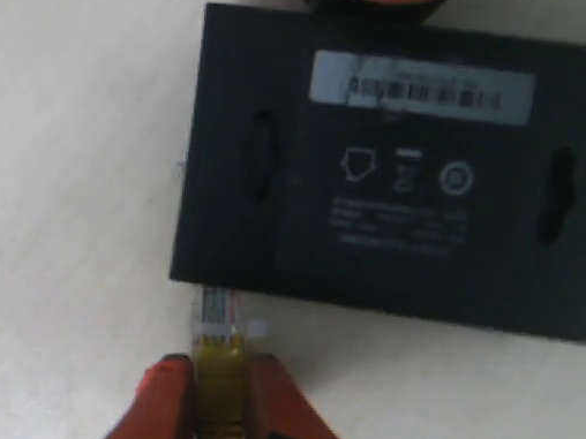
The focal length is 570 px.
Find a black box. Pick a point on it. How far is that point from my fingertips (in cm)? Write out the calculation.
Where the fingertips would meet: at (222, 395), depth ≈ 12.0 cm
Black box: at (390, 189), depth ≈ 10.5 cm
Ahead = object depth − fingertip depth = 10.5 − 12.0 = -1.5 cm
Right of the fingertips ≈ 3.1 cm
Down from the fingertips ≈ -4.2 cm
Total distance = √(ahead² + right² + down²) = √((-1.5)² + 3.1² + (-4.2)²) = 5.4 cm
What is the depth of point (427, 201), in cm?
10.6
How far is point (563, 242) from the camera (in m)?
0.106
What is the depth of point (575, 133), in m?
0.104
